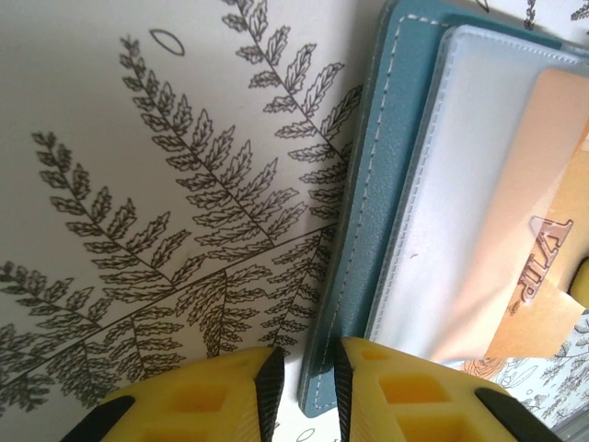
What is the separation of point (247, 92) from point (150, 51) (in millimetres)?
16

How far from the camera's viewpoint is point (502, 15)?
0.081 metres

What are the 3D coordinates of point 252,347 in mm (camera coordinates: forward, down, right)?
(85, 30, -11)

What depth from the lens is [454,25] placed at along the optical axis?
6.9 cm

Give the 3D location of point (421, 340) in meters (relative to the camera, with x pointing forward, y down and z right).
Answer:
(0.106, 0.035, 0.037)

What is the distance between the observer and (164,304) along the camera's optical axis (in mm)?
70

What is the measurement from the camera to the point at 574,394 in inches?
9.57

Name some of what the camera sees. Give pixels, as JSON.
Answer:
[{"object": "clear pocket", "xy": [442, 203]}]

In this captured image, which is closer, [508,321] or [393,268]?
[393,268]

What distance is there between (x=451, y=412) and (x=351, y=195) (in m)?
0.043

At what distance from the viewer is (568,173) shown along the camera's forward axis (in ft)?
0.329

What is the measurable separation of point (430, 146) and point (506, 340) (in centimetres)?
8.9

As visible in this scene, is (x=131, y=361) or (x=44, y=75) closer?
(x=44, y=75)

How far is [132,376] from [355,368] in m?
0.046

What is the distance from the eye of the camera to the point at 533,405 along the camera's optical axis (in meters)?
0.210

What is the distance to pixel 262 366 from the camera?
0.077 metres

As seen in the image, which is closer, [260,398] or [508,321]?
[260,398]

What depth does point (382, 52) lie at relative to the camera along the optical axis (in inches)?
2.56
